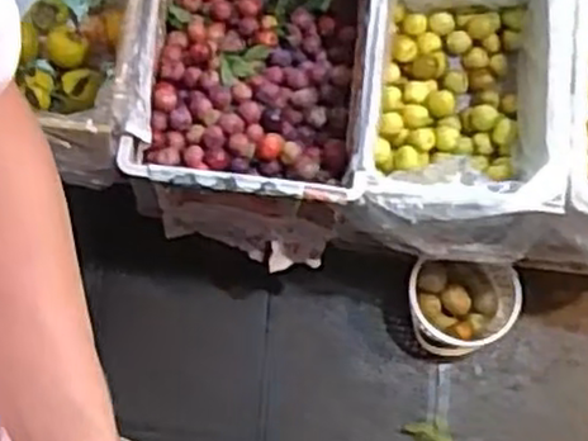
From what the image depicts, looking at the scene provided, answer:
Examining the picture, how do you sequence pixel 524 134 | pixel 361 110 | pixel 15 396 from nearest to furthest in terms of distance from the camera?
pixel 15 396
pixel 361 110
pixel 524 134

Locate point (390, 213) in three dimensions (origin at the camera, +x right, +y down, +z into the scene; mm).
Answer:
(140, -10, 1317)

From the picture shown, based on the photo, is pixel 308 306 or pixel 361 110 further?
pixel 308 306

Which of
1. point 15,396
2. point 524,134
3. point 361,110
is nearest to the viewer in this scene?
point 15,396

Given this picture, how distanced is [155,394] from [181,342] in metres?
0.10

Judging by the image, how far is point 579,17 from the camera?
1403mm

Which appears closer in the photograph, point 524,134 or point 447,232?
point 447,232

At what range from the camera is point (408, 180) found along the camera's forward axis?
1.30m

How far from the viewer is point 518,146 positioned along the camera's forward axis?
4.914 feet

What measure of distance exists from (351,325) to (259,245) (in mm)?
281

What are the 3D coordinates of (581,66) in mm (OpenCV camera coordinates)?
(433, -234, 1392)

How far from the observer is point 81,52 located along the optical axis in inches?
58.15

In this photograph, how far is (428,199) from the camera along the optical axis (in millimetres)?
1291

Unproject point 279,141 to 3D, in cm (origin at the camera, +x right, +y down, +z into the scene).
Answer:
(-2.3, -12.1, 136.7)

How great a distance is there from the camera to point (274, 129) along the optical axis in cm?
138.3

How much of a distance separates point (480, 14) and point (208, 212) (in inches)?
23.21

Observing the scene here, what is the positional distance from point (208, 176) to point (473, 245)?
1.406 feet

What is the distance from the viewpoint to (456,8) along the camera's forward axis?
1547 millimetres

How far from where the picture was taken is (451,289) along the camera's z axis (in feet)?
5.14

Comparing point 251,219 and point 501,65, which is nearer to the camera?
point 251,219

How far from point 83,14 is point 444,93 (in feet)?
2.09

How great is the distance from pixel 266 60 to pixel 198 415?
63.0 centimetres

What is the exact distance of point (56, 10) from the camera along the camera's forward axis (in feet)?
5.01
